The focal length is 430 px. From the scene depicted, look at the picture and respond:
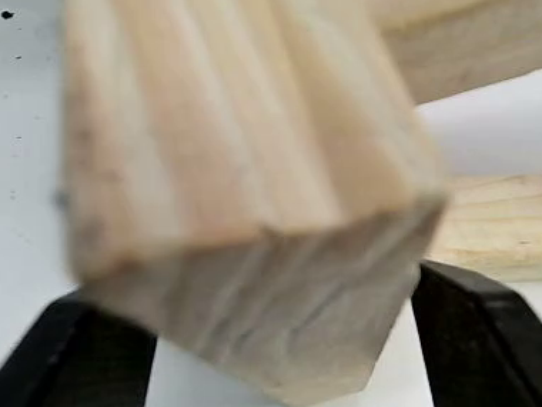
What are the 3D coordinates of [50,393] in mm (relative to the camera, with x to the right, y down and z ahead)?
(-29, 25, 60)

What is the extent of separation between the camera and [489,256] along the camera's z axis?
0.146 m

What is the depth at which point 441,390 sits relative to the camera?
7.8cm

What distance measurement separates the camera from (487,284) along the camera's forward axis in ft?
0.230

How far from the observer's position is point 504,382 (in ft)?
0.189

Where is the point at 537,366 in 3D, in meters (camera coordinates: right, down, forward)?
(0.036, 0.022, 0.055)

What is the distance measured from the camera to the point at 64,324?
0.223 feet

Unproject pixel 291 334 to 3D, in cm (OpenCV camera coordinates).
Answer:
(0.4, 2.4, 7.7)

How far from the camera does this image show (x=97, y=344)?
0.231 feet

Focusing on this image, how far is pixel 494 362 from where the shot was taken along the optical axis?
0.197ft

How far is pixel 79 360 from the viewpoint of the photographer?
2.57 inches

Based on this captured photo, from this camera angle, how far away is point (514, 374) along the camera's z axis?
0.056 metres
